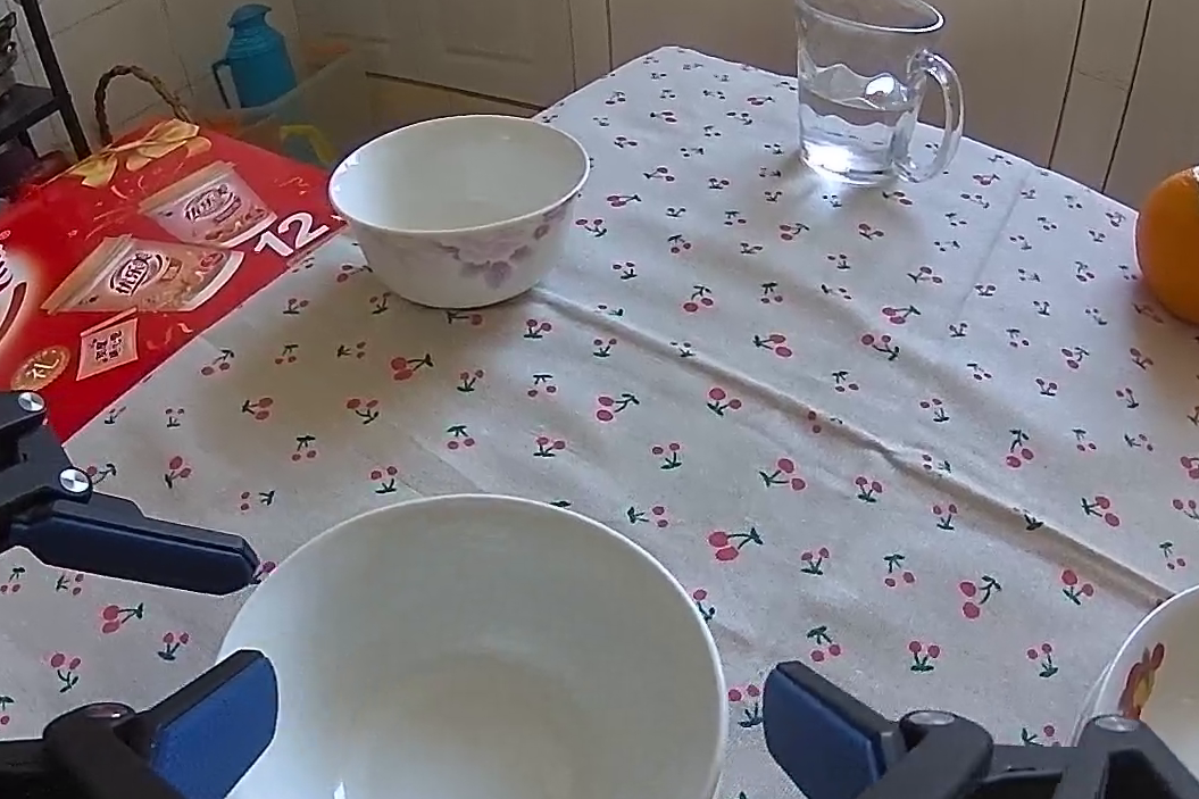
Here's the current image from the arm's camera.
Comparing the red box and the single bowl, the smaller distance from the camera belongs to the single bowl.
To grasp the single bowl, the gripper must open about 9.2 centimeters.
